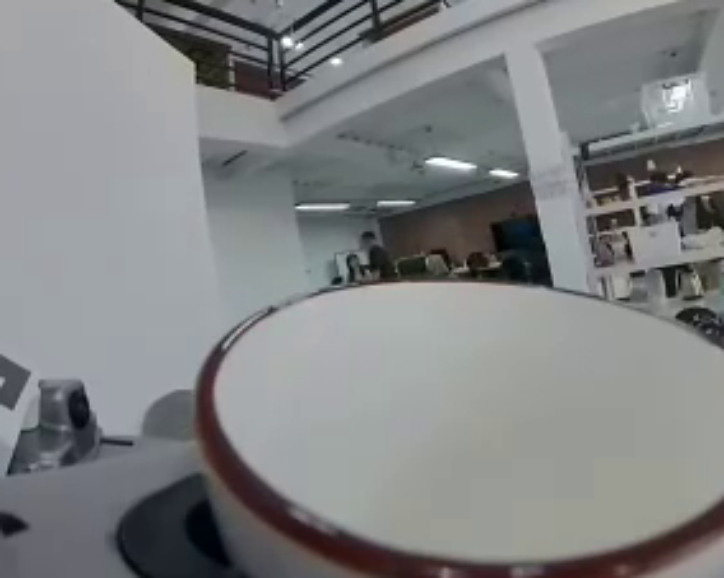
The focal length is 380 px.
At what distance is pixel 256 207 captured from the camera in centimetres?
518.3

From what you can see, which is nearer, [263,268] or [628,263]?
[628,263]

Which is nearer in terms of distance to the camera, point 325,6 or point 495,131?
point 325,6

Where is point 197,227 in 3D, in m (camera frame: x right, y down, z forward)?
(-0.622, -0.216, 1.462)

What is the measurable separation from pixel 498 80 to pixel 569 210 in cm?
146.0

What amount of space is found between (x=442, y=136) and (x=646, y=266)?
359.9cm

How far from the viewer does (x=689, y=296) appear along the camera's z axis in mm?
2104

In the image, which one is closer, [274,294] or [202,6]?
[202,6]

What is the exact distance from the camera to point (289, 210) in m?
5.553

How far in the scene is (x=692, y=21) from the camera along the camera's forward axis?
192.1 centimetres

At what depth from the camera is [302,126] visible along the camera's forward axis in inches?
140.38

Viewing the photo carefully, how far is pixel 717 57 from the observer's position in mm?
2299

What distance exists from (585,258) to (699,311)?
0.792 m

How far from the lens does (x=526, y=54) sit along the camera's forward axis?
6.901 ft

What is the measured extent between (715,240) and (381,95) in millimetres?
2755

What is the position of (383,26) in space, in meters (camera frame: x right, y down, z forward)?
(0.075, -2.316, 3.012)

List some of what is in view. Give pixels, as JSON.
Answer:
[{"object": "cup", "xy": [498, 459]}]

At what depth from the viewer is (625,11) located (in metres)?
1.612
